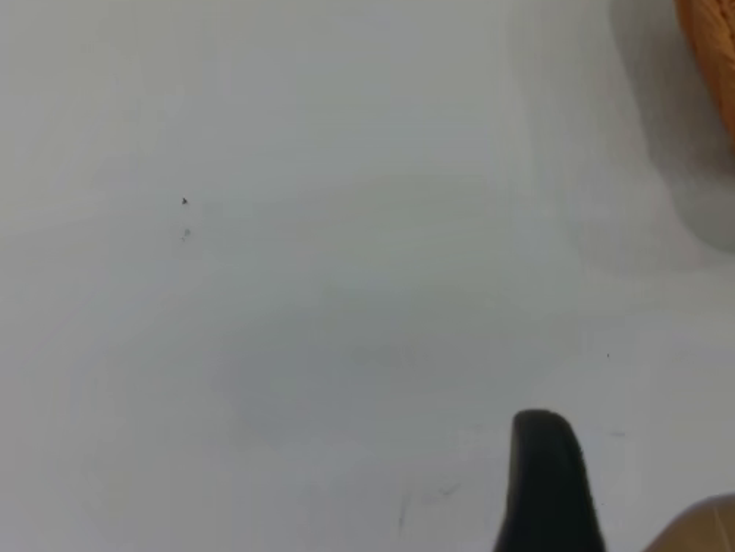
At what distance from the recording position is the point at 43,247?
19.54 inches

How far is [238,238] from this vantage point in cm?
49.0

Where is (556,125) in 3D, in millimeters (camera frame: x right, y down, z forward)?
(108, -86, 509)

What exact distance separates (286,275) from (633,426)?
19.1cm

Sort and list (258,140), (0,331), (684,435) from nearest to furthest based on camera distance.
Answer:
(684,435), (0,331), (258,140)

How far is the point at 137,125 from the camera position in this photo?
0.529 m

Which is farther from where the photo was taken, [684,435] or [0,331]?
[0,331]

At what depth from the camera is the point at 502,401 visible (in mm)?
436

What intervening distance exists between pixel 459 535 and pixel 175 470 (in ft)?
0.454

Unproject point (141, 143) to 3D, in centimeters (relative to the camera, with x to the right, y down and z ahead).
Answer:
(-13.0, -7.7, 52.3)

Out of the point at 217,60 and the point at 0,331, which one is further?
the point at 217,60

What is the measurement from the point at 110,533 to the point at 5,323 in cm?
12.8

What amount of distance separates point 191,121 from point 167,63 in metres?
0.046

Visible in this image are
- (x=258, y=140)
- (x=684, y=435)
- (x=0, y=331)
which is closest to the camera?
(x=684, y=435)

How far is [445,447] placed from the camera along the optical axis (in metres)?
0.429

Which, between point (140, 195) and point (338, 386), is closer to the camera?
point (338, 386)

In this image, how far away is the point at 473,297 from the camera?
1.520 ft

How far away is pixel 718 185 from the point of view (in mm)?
484

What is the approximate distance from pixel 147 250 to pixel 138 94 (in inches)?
4.19

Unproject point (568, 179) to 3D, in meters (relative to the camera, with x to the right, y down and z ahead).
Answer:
(0.111, -0.053, 0.492)

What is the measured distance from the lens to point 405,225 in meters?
0.486

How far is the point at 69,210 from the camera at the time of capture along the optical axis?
506 millimetres

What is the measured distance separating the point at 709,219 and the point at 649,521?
0.546ft
